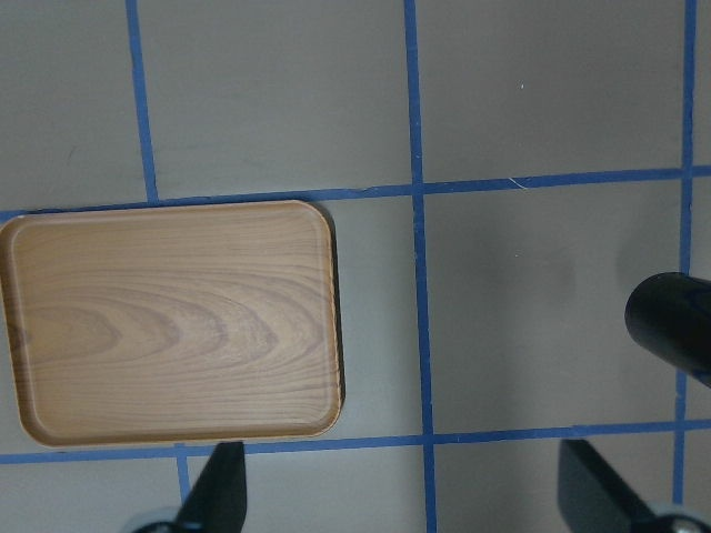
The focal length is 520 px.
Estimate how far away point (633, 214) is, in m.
0.47
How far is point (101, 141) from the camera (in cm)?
46.8
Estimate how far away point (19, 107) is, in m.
0.47
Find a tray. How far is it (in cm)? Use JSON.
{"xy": [163, 324], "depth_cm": 48.8}
